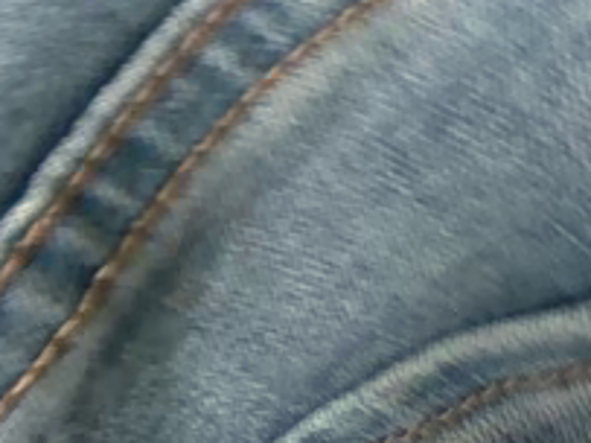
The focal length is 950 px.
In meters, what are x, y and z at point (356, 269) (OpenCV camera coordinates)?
(0.007, 0.005, 0.099)

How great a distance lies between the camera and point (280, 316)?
0.10 m

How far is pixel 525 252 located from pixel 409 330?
0.01 m

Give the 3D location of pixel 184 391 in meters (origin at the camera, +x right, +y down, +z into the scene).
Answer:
(-0.012, 0.019, 0.108)

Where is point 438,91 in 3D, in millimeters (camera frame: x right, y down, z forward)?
(14, -13, 93)

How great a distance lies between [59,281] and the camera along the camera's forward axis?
0.11 metres

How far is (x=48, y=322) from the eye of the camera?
0.356ft

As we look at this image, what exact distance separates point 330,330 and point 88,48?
0.04 meters

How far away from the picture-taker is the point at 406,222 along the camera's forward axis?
0.10 meters

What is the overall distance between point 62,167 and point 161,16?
0.02 m

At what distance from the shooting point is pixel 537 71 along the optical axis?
9.0 centimetres

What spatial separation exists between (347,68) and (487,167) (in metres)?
0.02

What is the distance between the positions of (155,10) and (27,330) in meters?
0.04

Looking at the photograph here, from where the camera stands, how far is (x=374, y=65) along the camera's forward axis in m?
0.09

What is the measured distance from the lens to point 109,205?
0.10 meters

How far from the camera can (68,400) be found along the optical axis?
0.369 feet

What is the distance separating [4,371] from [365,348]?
0.133 feet

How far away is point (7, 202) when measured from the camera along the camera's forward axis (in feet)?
0.35
